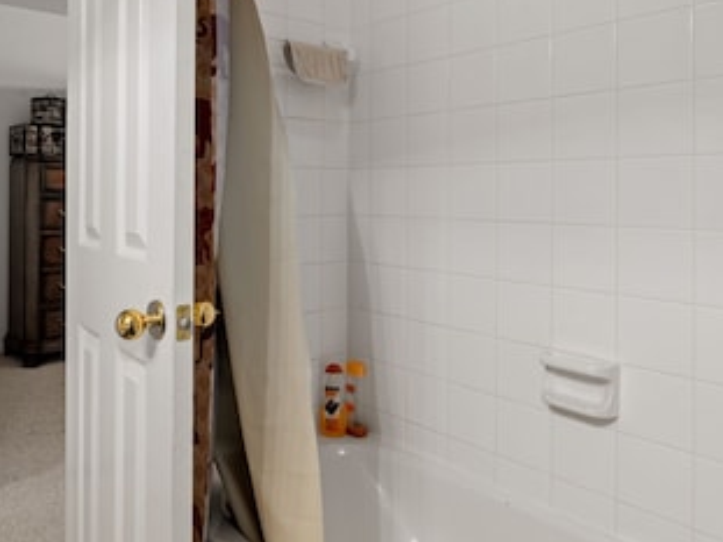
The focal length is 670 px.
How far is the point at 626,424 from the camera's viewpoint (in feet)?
5.08

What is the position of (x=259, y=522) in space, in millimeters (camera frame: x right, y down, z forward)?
(-232, 541, 1497)

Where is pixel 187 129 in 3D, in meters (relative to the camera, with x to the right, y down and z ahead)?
(-0.28, -0.23, 1.03)

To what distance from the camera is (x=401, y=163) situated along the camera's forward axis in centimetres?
198

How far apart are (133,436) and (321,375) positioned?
92 cm

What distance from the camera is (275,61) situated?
74.6 inches

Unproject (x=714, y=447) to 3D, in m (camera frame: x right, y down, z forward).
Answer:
(0.68, 0.33, 1.43)

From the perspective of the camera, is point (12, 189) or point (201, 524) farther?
point (12, 189)

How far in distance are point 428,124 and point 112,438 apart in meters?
1.16

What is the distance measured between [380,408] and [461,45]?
3.60ft

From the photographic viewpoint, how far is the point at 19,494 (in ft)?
8.12

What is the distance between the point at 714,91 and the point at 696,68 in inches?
2.4

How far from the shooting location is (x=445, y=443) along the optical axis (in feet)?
6.32

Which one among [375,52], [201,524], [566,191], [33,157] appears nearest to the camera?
[201,524]

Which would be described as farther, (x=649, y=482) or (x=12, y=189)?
(x=12, y=189)

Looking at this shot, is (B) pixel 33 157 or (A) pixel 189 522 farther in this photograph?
(B) pixel 33 157

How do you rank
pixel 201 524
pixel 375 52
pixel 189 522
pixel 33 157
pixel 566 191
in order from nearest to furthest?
pixel 189 522, pixel 201 524, pixel 566 191, pixel 375 52, pixel 33 157

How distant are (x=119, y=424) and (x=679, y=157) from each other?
1.24m

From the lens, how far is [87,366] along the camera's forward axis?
146cm

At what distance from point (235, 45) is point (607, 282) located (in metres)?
0.96

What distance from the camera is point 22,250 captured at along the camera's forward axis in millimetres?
4382

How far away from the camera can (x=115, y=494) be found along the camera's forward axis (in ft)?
4.34

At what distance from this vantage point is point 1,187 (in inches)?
179
